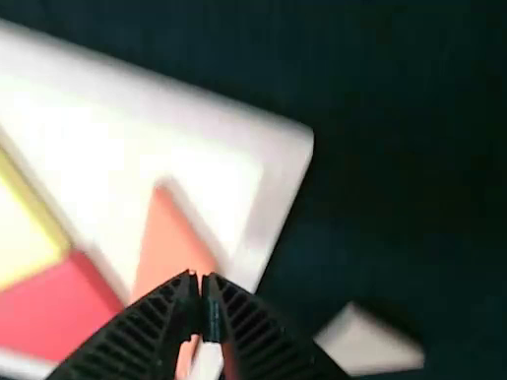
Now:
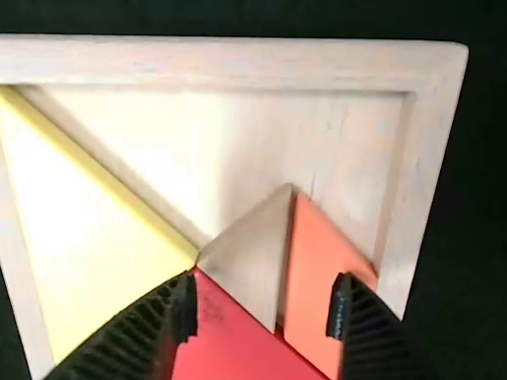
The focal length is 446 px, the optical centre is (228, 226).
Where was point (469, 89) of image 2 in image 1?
[316, 176]
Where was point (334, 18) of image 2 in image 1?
[223, 87]
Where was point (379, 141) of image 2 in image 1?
[239, 195]
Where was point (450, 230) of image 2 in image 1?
[282, 281]
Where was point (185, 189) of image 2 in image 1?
[66, 186]
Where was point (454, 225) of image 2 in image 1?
[285, 278]
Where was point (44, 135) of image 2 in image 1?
out of view
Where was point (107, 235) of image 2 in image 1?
out of view
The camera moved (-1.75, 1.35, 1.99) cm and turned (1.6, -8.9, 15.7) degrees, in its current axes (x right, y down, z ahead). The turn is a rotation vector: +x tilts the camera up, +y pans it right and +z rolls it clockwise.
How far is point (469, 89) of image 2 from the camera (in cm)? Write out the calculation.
Match in image 1: (316, 176)
Lens distortion: small
With the camera's turn undone = (316, 176) rotated by (-1.6, 8.9, -15.7) degrees = (373, 154)
Shift in x = 373 − 469 = -96 px
Pixels from centre = 373 − 228 = 145 px
Depth = (focal length × move right − pixels from centre × move ahead) / shift = (446 × (-1.75) − 145 × 1.99) / (-96) = (-780.5 − 288.55) / (-96) = -1069.05 / (-96) = 11.1 cm
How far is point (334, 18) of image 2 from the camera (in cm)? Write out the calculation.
Match in image 1: (223, 87)
Lens distortion: small
With the camera's turn undone = (223, 87) rotated by (-1.6, 8.9, -15.7) degrees = (256, 97)
Shift in y = 97 − 18 = 79 px
Pixels from centre = 97 − 226 = -129 px
Depth = (focal length × move down − pixels from centre × move ahead) / shift = (446 × 1.35 − (-129) × 1.99) / 79 = (602.1 − (-256.71)) / 79 = 858.81 / 79 = 10.9 cm
